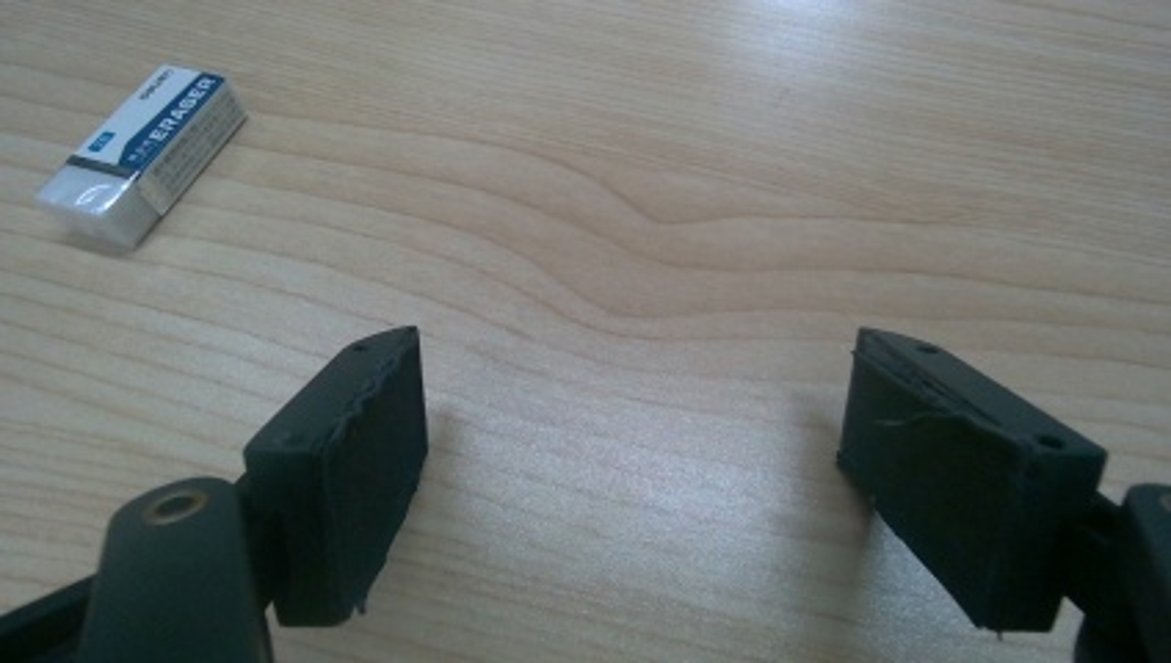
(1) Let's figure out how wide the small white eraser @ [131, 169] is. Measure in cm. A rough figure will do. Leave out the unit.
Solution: 2
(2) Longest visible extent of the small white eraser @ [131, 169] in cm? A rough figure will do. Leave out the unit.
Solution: 4
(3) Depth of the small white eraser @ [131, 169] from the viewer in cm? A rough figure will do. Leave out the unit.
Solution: 12
